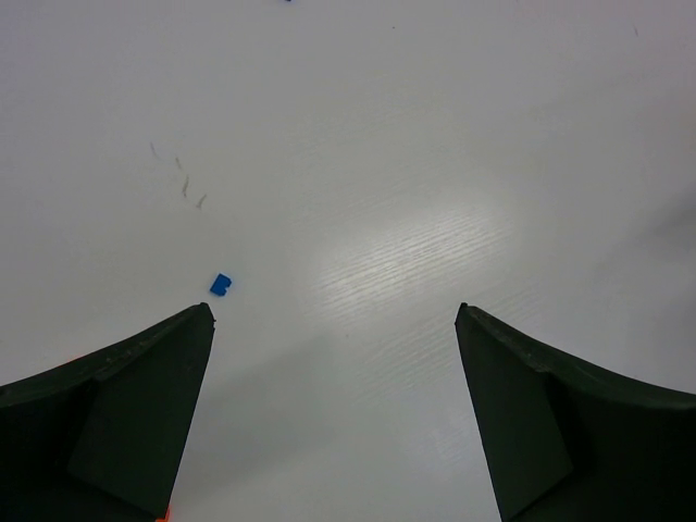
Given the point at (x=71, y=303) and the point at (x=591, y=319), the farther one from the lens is the point at (x=591, y=319).
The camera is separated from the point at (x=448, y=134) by 38.6 centimetres.
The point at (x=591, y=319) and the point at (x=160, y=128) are 40.9 centimetres apart.
